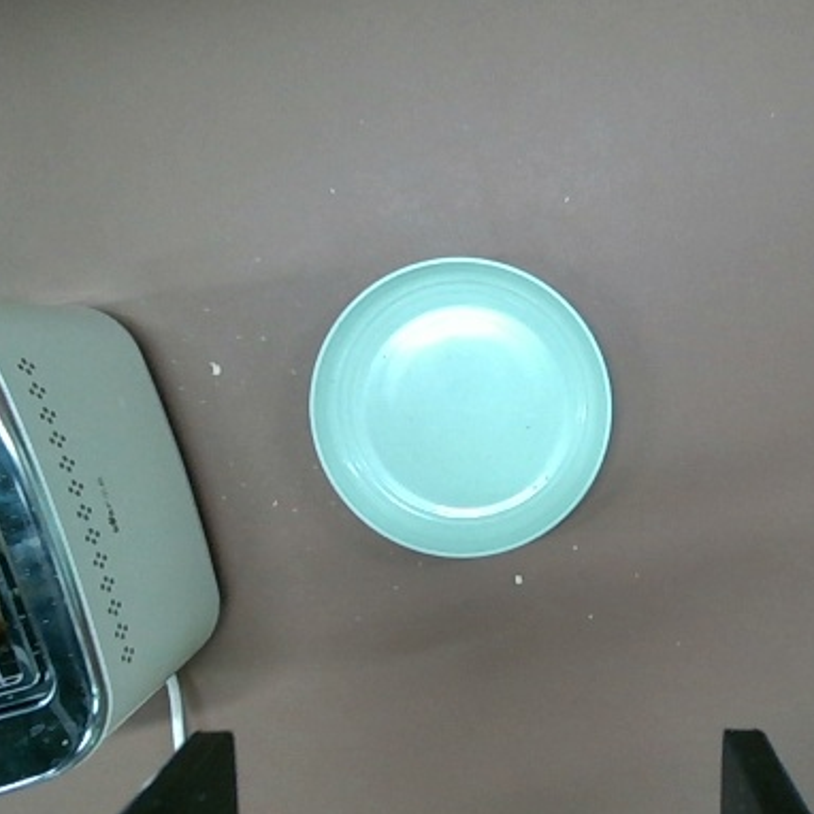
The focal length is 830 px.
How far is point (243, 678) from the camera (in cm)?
59.4
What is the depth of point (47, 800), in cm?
60.3
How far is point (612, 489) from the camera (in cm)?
57.8
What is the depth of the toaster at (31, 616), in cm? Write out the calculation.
True size ≈ 25.2 cm
Edge pixels: (31, 307), (31, 783)
Size in pixels = 783 - 307 = 476 px
Depth = focal length * true size / size in pixels = 830 * 25.2 / 476 = 43.9 cm
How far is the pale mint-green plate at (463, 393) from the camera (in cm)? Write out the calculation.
True size ≈ 20.0 cm
Edge pixels: (310, 408), (610, 408)
Size in pixels = 610 - 310 = 300 px
Depth = focal length * true size / size in pixels = 830 * 20.0 / 300 = 55.3 cm
